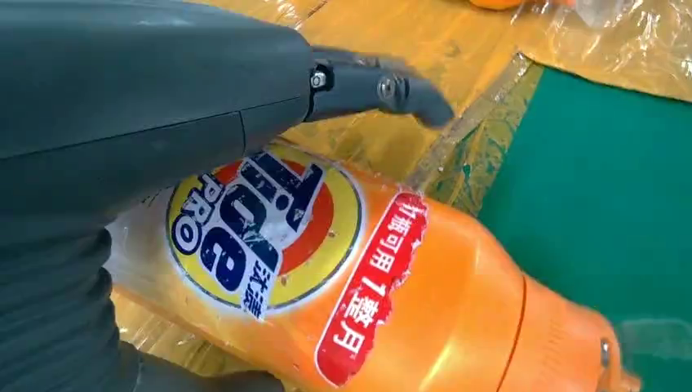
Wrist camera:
At what distance from the camera does the spot at pixel (510, 83) appear?
(a) 0.41 m
(b) 0.22 m
b
If I drew a straight line from the spot at pixel (656, 342) to the spot at pixel (576, 291), how long would it be?
(a) 0.02 m
(b) 0.03 m
b
Say the depth of the spot at pixel (656, 328).
(a) 0.05 m
(b) 0.15 m
(c) 0.09 m
b
